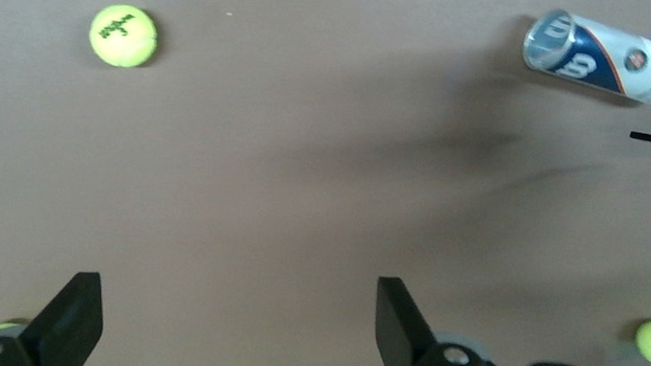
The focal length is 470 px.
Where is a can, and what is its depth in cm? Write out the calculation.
Pixel: (574, 48)
Edges: (583, 83), (602, 24)
Span in pixels = √((602 − 583)² + (83 − 24)²) = 62 px
Real span ≈ 7.5 cm
Depth = focal length × real span ÷ span in pixels = 470 × 7.5 ÷ 62 = 56.9 cm
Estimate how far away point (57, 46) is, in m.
0.545
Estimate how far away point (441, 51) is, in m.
0.596
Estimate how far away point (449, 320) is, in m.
0.672
